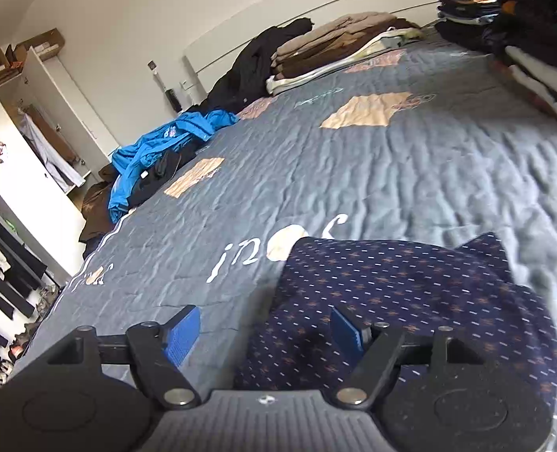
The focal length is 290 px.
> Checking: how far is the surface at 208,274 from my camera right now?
It's about 39.7 centimetres away.
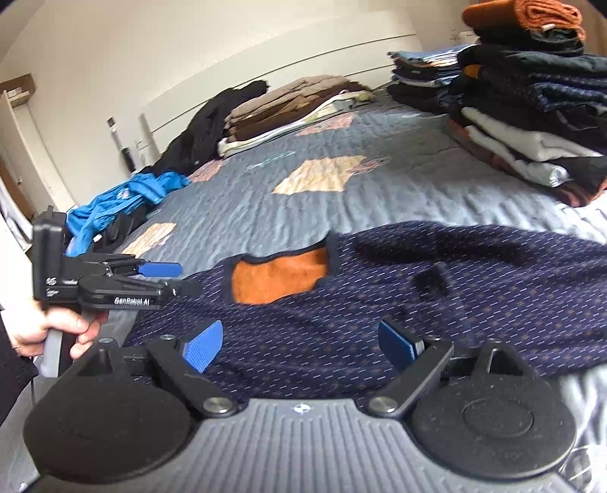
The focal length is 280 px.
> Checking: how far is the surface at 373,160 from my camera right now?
It's about 56.6 centimetres away.
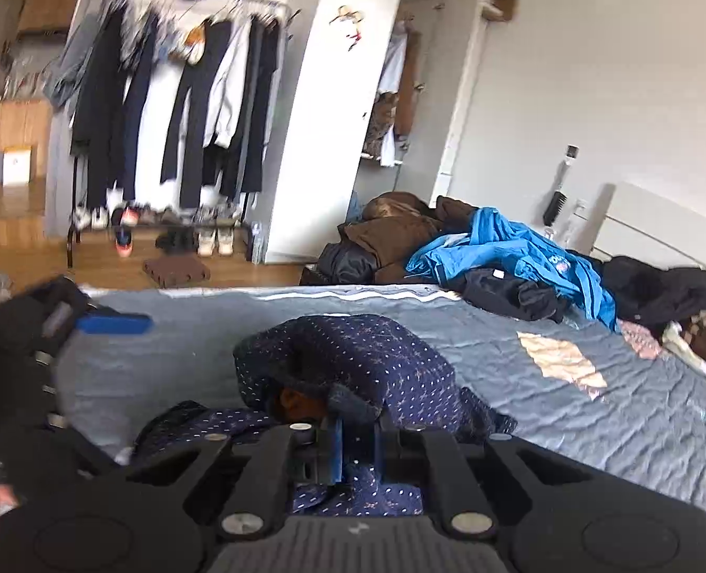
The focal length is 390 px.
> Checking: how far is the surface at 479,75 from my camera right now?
It's about 210.4 centimetres away.
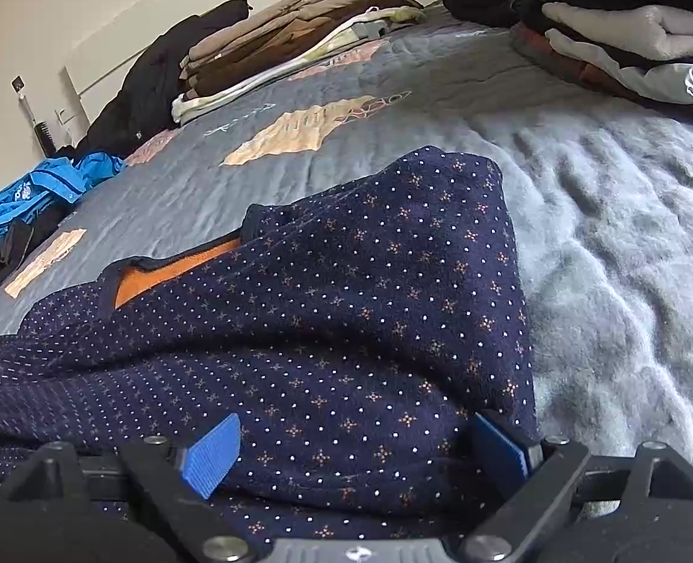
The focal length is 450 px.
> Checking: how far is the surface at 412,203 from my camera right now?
It's about 18.9 centimetres away.
